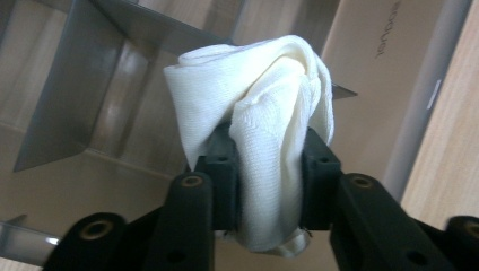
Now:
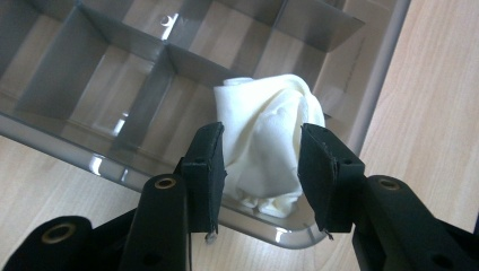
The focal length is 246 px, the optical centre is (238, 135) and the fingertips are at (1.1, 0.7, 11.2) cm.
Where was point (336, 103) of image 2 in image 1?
[364, 72]
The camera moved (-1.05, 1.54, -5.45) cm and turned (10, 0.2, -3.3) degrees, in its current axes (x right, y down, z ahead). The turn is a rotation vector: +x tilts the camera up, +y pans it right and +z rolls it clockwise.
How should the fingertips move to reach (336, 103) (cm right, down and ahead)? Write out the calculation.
In image 1: (364, 72)
Lens distortion: small
Corrected for the turn = (364, 72) rotated by (-10, -0.2, 3.3) degrees = (362, 123)
Parallax in x = 362 - 336 = 26 px
Pixels from centre = 362 - 238 = 124 px
Depth = (focal length · move right - pixels from centre · move ahead) / parallax = (246 · (-1.05) - 124 · (-5.45)) / 26 = (-258.3 - (-675.8)) / 26 = 417.5 / 26 = 16.1 cm
Right of the camera = (x - centre x) · depth / focal length = (336 - 238) · 16.1 / 246 = 6.4 cm
Down from the camera = (y - centre y) · depth / focal length = (103 - 135) · 16.1 / 246 = -2.1 cm
From the fingertips = (right, down, depth) - fingertips = (6.4, -2.1, 16.1) - (1.1, 0.7, 11.2) = (5.3, -2.8, 4.9) cm
Between the fingers? no
